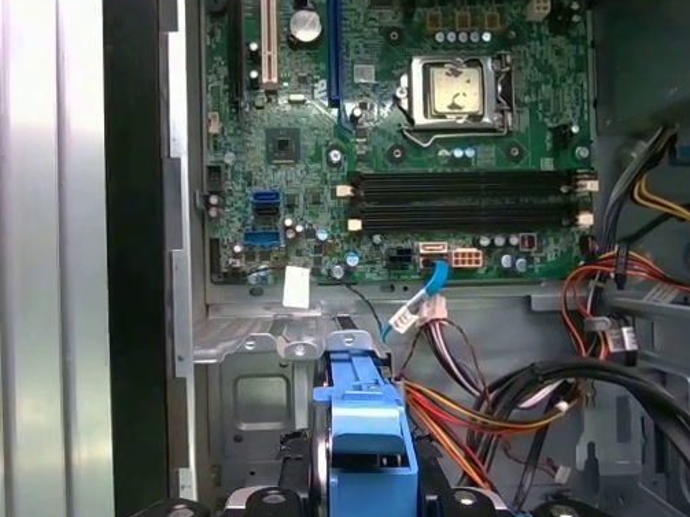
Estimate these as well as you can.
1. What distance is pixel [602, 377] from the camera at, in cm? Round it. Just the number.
29
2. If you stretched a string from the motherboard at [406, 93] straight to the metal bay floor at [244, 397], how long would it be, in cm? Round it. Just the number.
22
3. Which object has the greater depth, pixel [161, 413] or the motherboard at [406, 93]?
motherboard at [406, 93]
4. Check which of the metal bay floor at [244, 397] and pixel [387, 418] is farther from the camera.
metal bay floor at [244, 397]
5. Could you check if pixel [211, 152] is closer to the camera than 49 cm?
Yes.
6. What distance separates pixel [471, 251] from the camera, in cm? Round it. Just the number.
34
